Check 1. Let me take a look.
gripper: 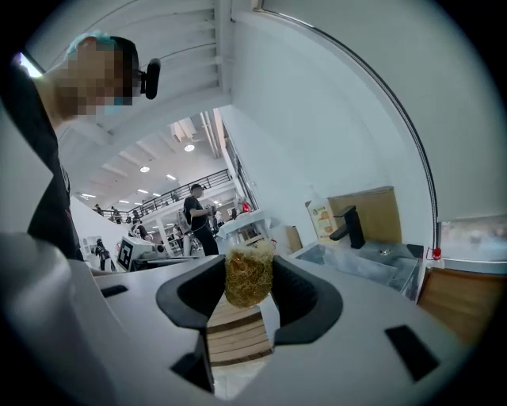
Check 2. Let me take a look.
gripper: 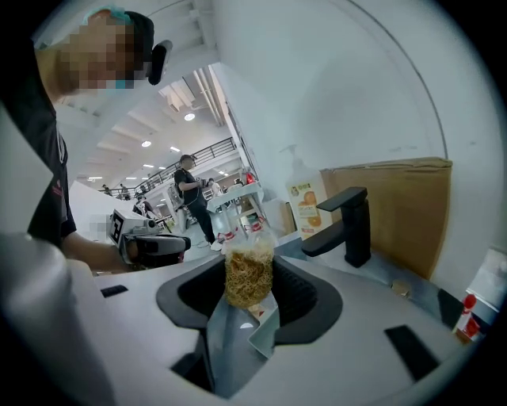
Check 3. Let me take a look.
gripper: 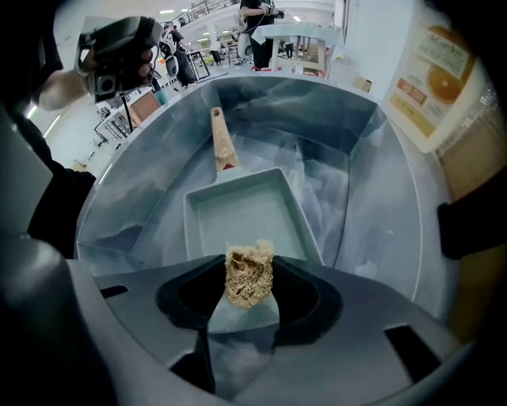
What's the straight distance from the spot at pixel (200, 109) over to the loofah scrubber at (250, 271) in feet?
1.0 ft.
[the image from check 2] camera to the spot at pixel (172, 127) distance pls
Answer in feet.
14.4 ft.
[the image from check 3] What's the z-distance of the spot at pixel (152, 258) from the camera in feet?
0.6 ft.
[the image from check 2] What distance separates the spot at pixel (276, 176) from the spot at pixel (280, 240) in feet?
2.6 ft.
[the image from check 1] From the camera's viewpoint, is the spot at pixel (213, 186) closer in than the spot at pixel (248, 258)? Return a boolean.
False
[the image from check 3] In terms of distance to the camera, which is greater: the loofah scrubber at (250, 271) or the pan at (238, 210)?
The pan.
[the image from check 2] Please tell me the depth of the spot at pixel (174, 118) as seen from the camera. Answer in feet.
13.5 ft.
